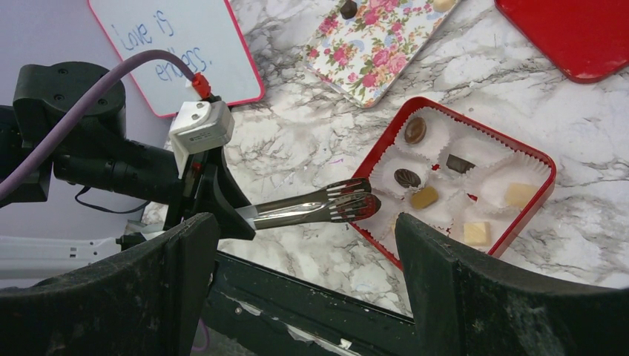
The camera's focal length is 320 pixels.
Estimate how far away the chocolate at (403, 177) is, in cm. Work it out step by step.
Actual size ≈ 3.6 cm
Opposite edges: (394, 172), (418, 185)
Size in pixels = √((418 - 394)² + (185 - 172)²) = 27 px
Distance = focal length × actual size / size in pixels = 320 × 3.6 / 27 = 42.7 cm
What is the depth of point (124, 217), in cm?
82.8
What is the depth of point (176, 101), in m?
0.763
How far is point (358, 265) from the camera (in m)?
0.448
